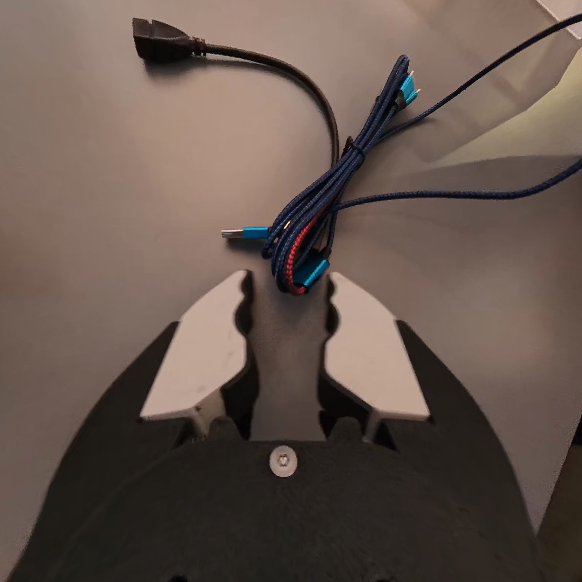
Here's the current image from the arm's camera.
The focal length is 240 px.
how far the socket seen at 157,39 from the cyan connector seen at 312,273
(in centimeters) 16.5 centimeters
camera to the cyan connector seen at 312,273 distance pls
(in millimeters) 135 millimeters
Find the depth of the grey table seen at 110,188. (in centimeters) 14.2 centimeters
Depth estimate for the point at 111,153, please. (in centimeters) 14.4 centimeters
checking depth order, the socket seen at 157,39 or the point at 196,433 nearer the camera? The point at 196,433
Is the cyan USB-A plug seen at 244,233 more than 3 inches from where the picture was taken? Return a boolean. True
